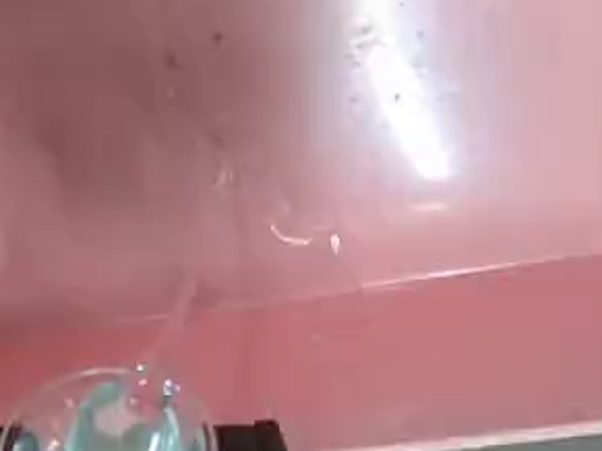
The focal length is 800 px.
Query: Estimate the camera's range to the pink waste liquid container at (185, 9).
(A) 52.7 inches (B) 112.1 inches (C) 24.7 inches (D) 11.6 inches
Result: D
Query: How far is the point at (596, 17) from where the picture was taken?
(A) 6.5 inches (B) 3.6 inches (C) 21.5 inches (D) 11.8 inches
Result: D
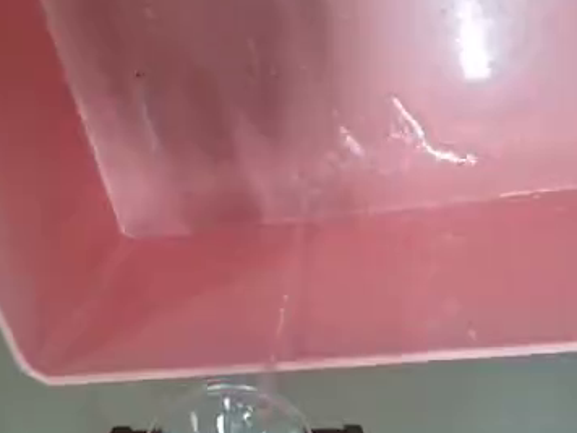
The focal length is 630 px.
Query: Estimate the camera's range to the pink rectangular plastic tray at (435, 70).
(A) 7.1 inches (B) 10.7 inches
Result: B
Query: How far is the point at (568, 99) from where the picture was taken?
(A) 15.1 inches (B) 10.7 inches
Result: B
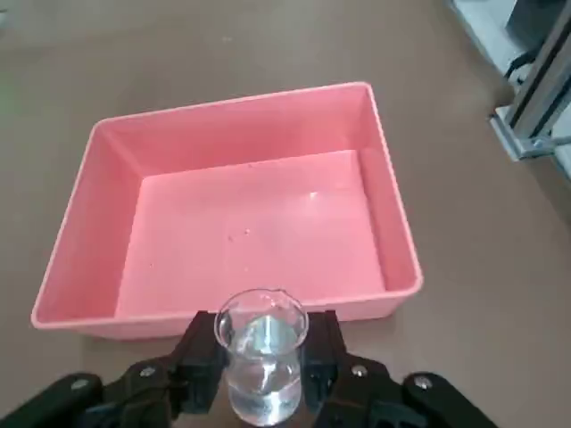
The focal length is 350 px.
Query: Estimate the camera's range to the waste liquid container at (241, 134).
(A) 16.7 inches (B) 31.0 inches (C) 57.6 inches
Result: A
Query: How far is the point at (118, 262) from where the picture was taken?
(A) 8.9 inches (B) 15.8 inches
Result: B
